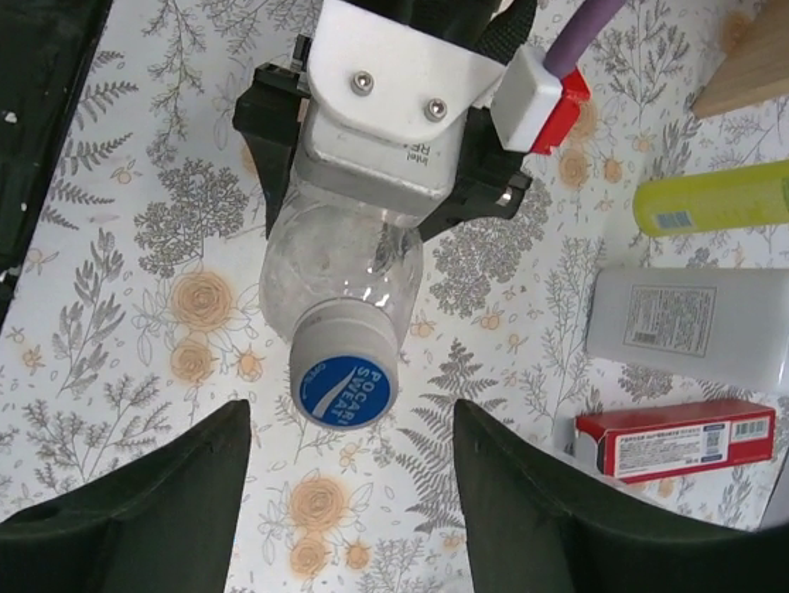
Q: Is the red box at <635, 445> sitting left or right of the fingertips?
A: right
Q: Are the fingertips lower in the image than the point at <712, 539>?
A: no
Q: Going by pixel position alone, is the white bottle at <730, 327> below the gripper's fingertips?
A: no
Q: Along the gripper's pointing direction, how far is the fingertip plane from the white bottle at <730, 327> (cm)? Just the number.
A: 14.8
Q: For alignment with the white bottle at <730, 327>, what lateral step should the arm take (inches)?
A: 9.3 to the right
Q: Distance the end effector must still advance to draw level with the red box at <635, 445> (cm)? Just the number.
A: 14.4
